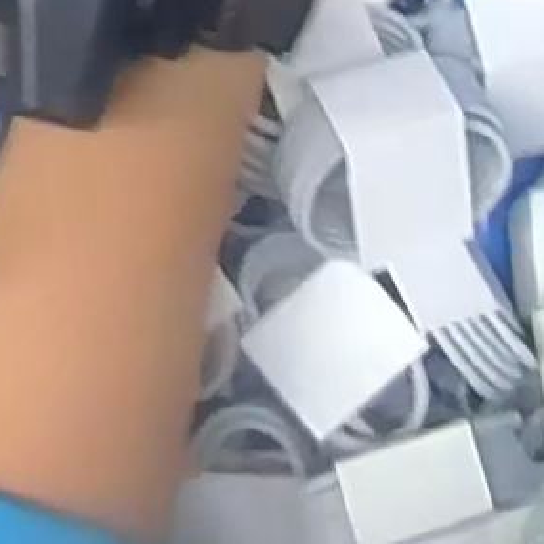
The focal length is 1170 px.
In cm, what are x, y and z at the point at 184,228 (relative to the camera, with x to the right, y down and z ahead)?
(-2.0, -1.0, 27.4)

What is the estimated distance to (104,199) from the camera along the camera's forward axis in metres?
0.26

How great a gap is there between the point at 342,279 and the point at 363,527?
0.06 meters

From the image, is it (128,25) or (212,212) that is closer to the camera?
(128,25)

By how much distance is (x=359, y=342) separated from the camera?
0.32 meters

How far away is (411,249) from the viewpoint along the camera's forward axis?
31.6 centimetres

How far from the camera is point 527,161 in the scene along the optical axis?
1.129ft

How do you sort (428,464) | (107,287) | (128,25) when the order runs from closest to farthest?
1. (128,25)
2. (107,287)
3. (428,464)

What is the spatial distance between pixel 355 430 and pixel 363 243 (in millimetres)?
50

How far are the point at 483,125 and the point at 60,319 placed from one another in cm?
12.8

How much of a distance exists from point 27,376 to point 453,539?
0.14 metres

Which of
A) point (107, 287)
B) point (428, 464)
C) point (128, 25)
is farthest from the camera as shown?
point (428, 464)

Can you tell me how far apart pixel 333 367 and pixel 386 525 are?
43mm

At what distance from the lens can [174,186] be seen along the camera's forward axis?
0.27m

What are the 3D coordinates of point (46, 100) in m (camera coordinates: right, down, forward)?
(-0.043, -0.033, 0.228)

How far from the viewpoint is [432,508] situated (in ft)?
0.98

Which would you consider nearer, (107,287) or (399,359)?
(107,287)

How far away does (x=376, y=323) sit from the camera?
31.5 cm

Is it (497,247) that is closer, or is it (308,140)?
(308,140)

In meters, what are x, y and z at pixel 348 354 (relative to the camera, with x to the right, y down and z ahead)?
(0.021, 0.022, 0.316)

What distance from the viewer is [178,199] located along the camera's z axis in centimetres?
27.0

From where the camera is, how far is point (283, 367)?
1.046ft

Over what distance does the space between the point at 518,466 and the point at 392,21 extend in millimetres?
128
